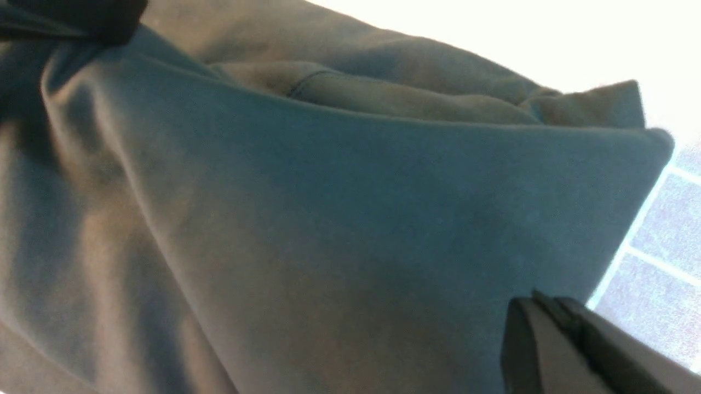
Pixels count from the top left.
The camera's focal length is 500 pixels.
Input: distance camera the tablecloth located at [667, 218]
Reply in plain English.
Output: 224 mm, roughly.
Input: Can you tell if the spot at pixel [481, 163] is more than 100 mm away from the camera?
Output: Yes.
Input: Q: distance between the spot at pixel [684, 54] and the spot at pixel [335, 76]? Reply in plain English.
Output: They're about 160 mm apart.
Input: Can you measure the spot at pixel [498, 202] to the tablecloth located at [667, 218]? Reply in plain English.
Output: The distance is about 87 mm.
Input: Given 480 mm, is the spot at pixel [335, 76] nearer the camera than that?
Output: Yes.
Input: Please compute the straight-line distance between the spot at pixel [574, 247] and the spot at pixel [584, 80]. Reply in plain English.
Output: Roughly 88 mm in a straight line.
